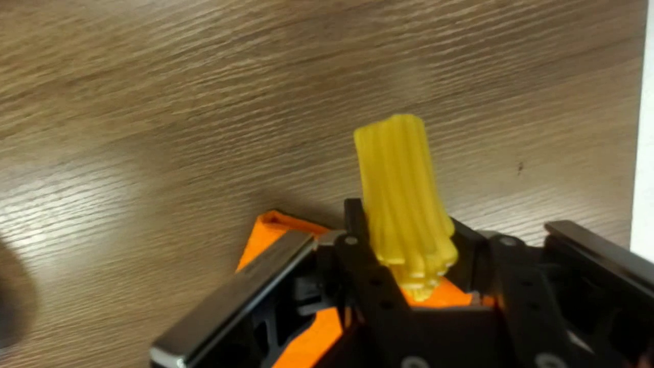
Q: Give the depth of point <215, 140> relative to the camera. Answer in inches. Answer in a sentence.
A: Seen from the camera, point <215, 140> lies at a depth of 8.8 inches.
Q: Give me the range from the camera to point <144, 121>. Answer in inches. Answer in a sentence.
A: Relative to the camera, point <144, 121> sits at a depth of 8.7 inches.
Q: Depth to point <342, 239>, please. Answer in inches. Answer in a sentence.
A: Point <342, 239> has a depth from the camera of 5.0 inches.
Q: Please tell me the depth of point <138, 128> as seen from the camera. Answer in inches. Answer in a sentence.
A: Point <138, 128> appears at a camera distance of 8.7 inches.
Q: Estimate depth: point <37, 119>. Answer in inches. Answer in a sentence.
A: The photo places point <37, 119> at a depth of 8.6 inches.
